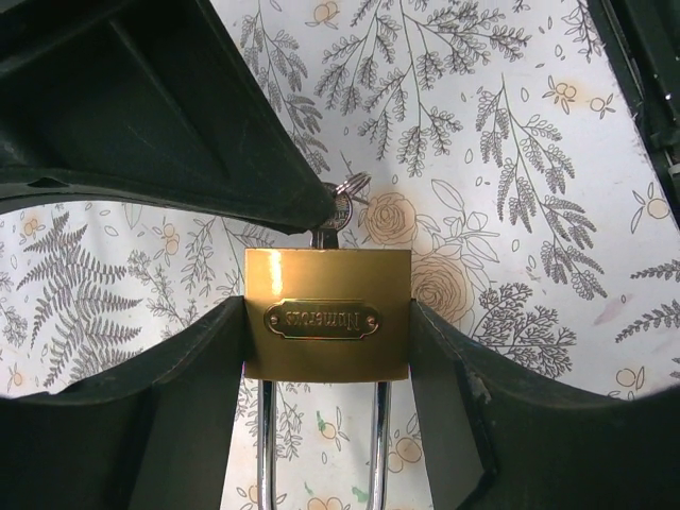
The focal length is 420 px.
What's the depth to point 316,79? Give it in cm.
22.6 cm.

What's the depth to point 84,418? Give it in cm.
4.9 cm.

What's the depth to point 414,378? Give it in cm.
12.7 cm.

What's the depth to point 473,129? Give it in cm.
19.9 cm.

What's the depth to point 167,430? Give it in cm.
7.3 cm.

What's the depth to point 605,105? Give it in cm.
18.2 cm.

